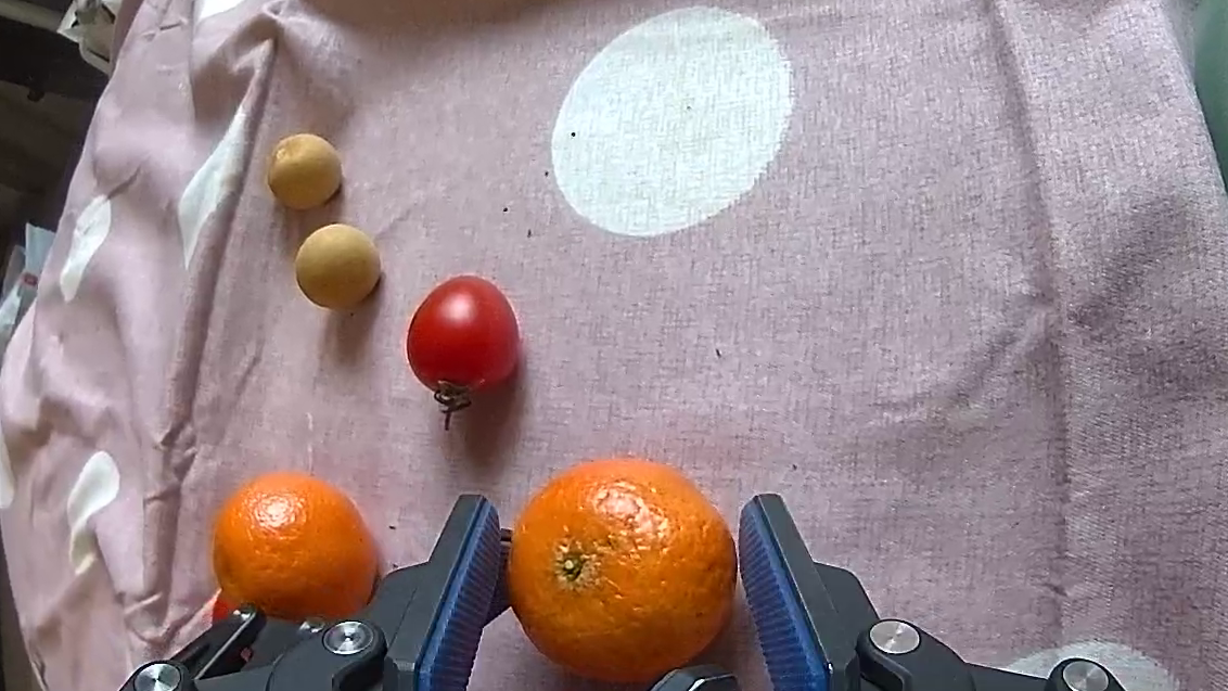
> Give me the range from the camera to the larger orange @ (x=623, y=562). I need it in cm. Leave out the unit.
10.4
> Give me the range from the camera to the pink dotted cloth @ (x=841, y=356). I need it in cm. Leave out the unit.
13.1
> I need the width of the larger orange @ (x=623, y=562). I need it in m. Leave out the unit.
0.041
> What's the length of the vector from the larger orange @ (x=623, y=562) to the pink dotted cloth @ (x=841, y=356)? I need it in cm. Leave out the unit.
6.1
